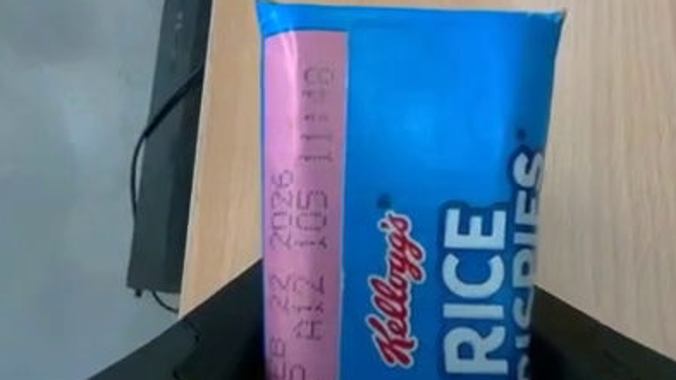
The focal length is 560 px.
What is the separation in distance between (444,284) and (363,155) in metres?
0.018

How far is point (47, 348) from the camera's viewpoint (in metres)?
1.259

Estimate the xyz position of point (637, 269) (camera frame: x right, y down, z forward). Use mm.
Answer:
(97, 26, 182)

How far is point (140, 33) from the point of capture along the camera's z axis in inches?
51.42

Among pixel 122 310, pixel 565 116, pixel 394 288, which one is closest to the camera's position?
pixel 394 288

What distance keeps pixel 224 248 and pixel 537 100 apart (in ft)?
0.482

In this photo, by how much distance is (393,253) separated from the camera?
0.064m

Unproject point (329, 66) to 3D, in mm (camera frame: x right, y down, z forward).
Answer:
(-1, -15, 66)

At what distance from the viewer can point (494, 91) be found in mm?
65

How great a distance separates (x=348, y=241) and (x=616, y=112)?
15.6 cm

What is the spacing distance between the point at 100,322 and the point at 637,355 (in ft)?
4.426

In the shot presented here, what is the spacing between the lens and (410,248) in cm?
6.4

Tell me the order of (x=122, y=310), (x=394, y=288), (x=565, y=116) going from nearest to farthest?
(x=394, y=288) → (x=565, y=116) → (x=122, y=310)

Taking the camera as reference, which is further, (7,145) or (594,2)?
(7,145)

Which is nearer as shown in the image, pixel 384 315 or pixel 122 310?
pixel 384 315

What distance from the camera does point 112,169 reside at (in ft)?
4.210

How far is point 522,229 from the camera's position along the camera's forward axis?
0.217ft

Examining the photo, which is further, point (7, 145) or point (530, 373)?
point (7, 145)

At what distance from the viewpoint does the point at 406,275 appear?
6.4 cm

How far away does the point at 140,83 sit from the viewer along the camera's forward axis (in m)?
1.295

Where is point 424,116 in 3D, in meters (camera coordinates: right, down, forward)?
(0.010, -0.009, 0.065)

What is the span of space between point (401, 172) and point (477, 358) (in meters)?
0.024
